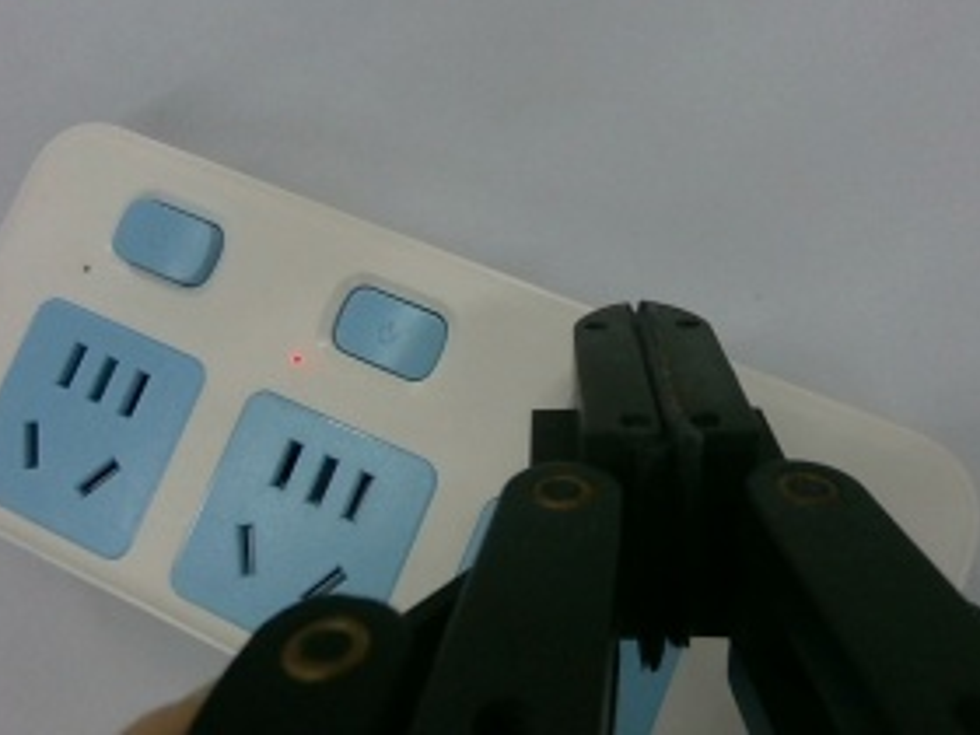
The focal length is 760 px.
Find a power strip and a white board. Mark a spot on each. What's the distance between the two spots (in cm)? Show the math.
Power strip: pixel (236, 421), depth ≈ 12.0 cm
White board: pixel (967, 106), depth ≈ 14.6 cm
Offset across the image ≈ 14.2 cm
Depth offset = 14.6 − 12.0 = 2.6 cm
Distance = √(offset across the image² + depth offset²) = √(14.2² + 2.6²) = 14.4 cm
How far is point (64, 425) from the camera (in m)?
0.12
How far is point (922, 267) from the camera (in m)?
0.14
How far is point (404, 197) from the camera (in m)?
0.16
